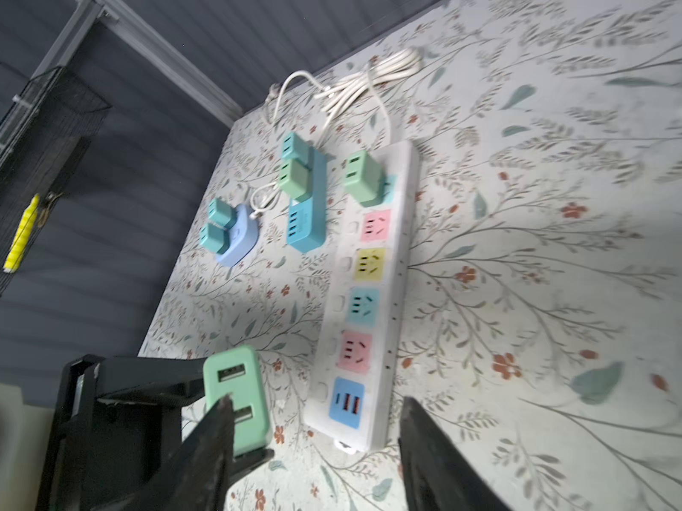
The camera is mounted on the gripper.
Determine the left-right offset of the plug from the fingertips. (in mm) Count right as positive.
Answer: -36
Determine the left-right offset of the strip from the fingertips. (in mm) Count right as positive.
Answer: 54
